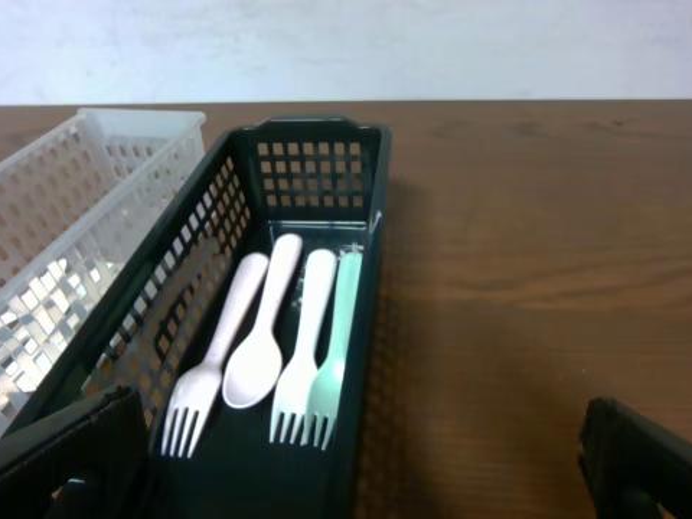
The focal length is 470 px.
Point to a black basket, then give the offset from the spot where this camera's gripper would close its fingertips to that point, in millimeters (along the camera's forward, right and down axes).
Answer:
[346, 475], offset (55, -2, 35)

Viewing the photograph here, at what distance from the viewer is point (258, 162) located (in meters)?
0.370

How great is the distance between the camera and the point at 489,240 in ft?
1.205

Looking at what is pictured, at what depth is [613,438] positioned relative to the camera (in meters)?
0.083

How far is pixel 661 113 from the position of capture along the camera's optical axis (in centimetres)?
50.5

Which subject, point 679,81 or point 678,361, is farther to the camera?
point 679,81

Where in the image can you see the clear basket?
(2,247)

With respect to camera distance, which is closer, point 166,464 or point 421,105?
point 166,464

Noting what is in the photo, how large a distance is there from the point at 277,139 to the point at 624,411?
0.317 meters

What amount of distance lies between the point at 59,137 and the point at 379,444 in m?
0.337

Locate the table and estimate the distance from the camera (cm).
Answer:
[508,216], 38.8 cm

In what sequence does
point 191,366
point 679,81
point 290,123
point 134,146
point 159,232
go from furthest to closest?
point 679,81 → point 134,146 → point 290,123 → point 191,366 → point 159,232

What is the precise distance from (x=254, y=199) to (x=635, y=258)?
0.296 m

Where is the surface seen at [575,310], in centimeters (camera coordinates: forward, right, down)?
(30.5, 15.3, 3.4)

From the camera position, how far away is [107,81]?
2.081 ft

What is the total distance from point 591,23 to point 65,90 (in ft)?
2.212

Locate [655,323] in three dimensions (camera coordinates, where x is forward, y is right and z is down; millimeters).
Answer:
(291, 198, 41)

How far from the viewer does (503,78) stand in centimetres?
54.6

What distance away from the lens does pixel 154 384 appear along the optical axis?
25.5cm

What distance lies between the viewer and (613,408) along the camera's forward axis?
0.276 ft
